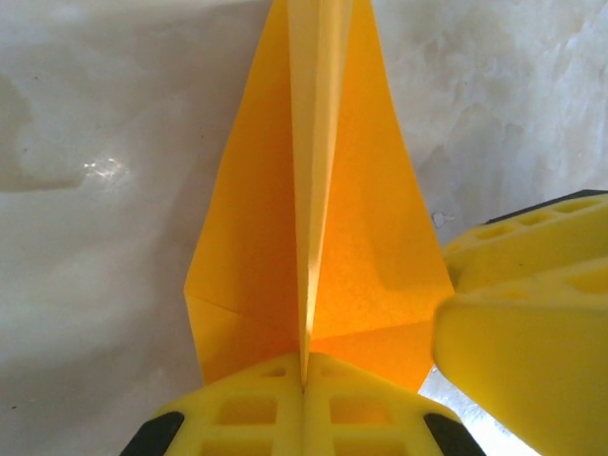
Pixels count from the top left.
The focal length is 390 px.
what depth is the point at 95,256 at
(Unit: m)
Close to 0.088m.
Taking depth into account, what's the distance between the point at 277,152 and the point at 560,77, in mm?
I'd say 207mm.
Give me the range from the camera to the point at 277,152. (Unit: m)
0.098m, roughly.
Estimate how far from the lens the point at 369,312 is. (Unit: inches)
Its depth is about 3.9in.
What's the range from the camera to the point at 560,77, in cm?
Around 22.0cm.
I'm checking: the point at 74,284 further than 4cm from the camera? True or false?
true
